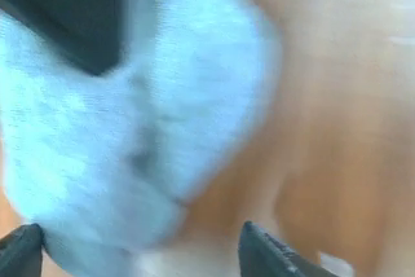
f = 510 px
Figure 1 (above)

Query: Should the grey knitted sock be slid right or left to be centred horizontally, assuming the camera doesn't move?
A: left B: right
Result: B
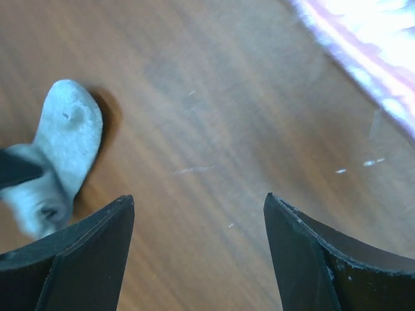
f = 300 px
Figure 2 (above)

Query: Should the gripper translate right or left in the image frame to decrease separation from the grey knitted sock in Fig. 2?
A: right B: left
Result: B
